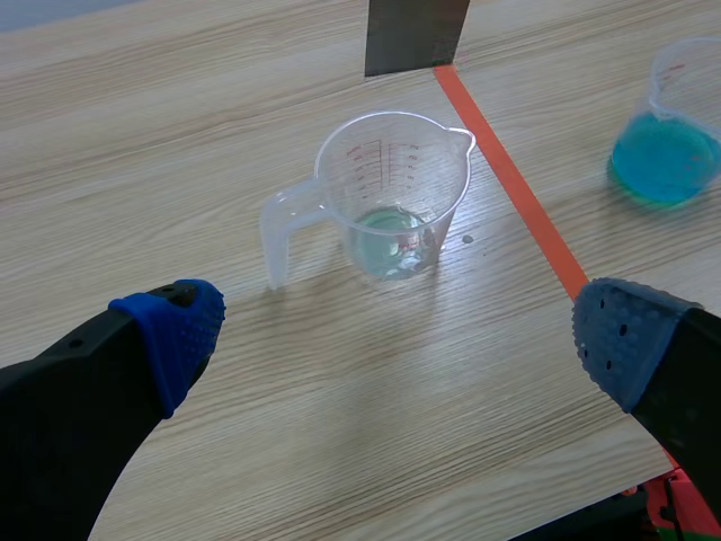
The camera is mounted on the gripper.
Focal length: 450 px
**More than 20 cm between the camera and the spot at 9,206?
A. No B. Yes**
B

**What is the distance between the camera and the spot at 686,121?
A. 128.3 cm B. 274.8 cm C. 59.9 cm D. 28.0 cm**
D

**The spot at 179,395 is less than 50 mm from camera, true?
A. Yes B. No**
B

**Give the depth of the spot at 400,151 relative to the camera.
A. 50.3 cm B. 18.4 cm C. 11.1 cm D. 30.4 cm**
D

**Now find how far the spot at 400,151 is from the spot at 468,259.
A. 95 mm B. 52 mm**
A

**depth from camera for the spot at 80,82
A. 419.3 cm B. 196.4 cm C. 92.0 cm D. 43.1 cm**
D

